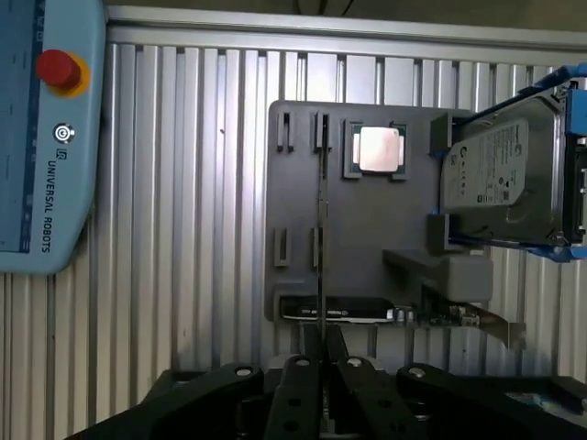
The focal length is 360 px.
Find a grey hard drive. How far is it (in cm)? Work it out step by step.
Pixel: (503, 175)
Edge pixels: (511, 105), (511, 242)
Span in pixels = 242 − 105 = 137 px
Real span ≈ 9.8 cm
Depth = focal length × real span ÷ span in pixels = 360 × 9.8 ÷ 137 = 25.8 cm
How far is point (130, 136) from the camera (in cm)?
35.1
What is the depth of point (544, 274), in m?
0.38
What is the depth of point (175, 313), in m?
0.36
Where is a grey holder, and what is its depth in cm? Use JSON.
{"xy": [302, 184], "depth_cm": 35.4}
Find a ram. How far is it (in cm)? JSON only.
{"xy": [320, 211], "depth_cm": 35.3}
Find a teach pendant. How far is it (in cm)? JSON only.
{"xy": [46, 137], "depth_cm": 30.6}
